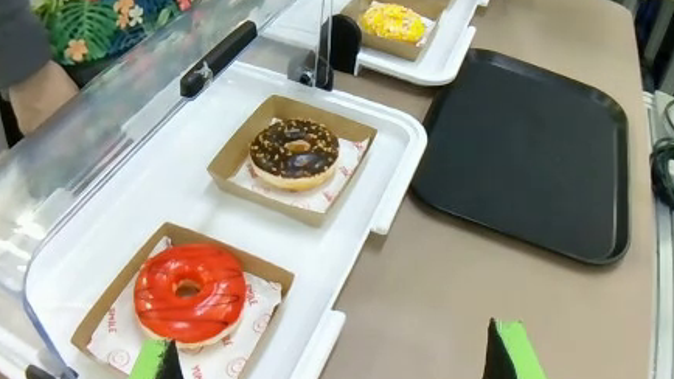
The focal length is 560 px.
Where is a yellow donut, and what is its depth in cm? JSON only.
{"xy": [390, 19], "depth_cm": 78.0}
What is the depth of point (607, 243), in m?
0.56
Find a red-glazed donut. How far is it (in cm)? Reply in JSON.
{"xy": [190, 289], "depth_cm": 46.0}
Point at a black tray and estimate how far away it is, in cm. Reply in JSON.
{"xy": [525, 159], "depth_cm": 64.4}
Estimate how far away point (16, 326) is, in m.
0.33
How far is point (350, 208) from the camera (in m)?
0.56
